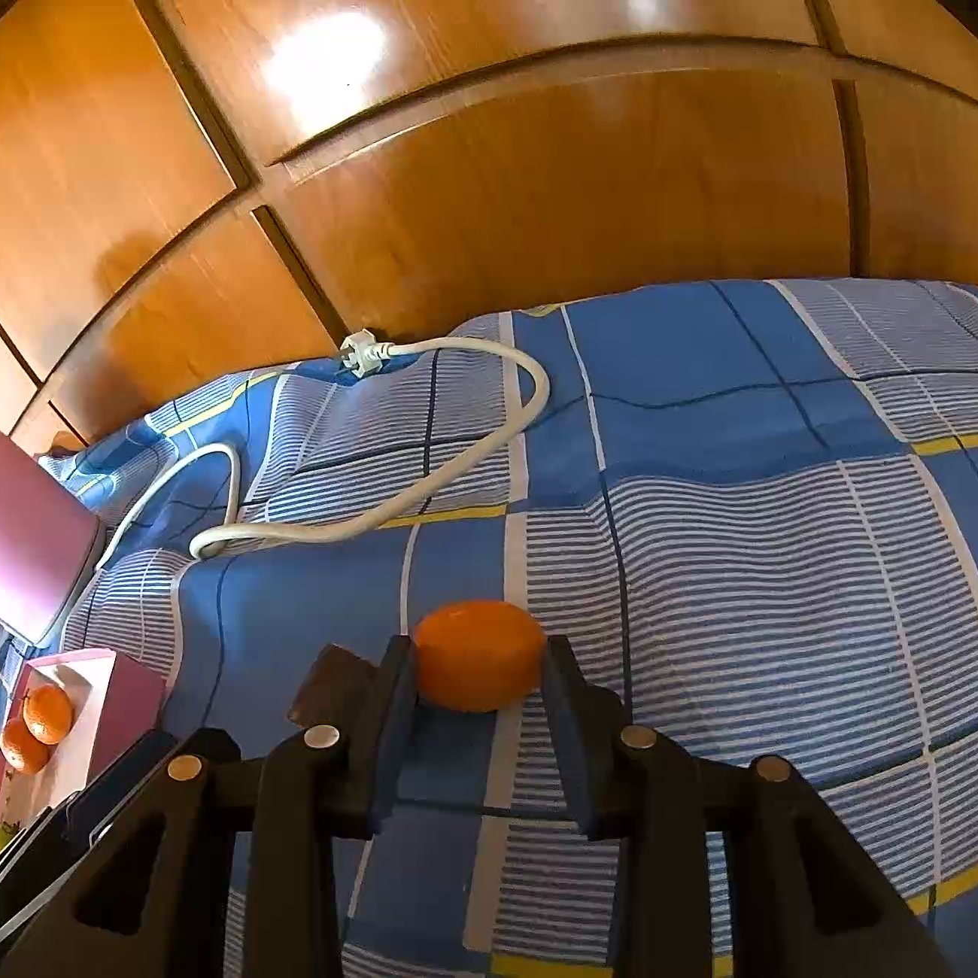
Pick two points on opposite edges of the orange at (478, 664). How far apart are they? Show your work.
Physical size: about 3.2 cm
Edges: (478, 600), (478, 711)
Size in the image = 711 - 600 = 111 px
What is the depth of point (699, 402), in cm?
17.5
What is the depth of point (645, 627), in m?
0.131
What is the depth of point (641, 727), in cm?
7.9
